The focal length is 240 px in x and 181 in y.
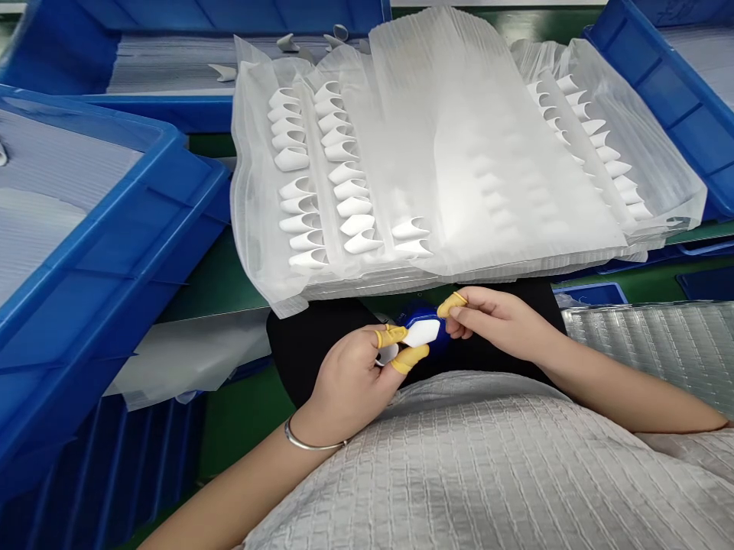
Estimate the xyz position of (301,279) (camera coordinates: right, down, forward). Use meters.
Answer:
(-0.056, 0.005, 0.243)

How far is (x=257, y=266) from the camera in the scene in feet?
0.837

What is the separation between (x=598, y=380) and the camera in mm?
163

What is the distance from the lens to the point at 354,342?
203 mm

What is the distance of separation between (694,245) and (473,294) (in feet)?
2.469

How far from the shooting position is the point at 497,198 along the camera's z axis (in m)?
0.241

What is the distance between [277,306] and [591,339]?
0.620 m

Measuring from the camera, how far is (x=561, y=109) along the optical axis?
0.846 feet

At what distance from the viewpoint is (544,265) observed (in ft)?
0.807

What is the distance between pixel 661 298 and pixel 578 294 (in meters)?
0.691

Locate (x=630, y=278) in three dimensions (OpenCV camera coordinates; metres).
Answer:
(1.405, 0.027, 0.958)

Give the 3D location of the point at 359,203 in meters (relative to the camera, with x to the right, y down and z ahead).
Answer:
(-0.006, -0.105, 0.277)

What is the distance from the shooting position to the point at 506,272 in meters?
0.255

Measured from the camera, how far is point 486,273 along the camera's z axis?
0.258m

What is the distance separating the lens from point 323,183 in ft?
0.928

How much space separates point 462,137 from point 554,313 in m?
0.454
